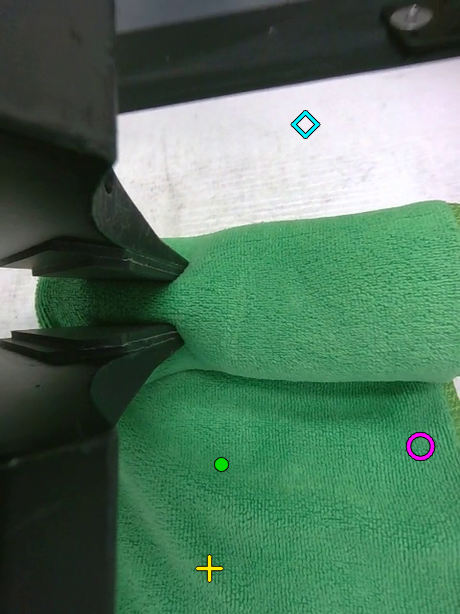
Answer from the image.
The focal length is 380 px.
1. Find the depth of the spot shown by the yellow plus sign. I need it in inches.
4.7
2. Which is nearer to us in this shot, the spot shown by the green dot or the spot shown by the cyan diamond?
spot shown by the green dot
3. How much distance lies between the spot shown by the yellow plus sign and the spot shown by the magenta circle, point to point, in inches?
3.2
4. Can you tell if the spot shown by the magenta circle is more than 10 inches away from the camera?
No
